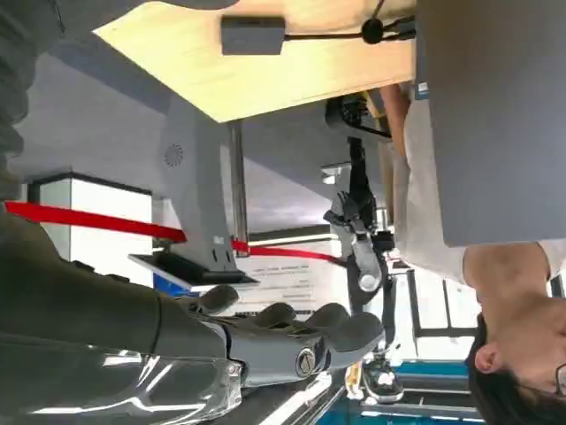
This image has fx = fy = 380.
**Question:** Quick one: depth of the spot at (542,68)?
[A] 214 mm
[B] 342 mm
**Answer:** [B]

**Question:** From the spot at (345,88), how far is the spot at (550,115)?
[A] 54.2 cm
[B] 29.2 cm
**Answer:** [B]

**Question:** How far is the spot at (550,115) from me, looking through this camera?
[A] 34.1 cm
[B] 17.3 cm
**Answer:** [A]

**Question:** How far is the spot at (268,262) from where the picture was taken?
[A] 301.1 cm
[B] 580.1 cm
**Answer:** [B]

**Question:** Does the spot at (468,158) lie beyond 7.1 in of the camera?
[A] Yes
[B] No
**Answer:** [A]

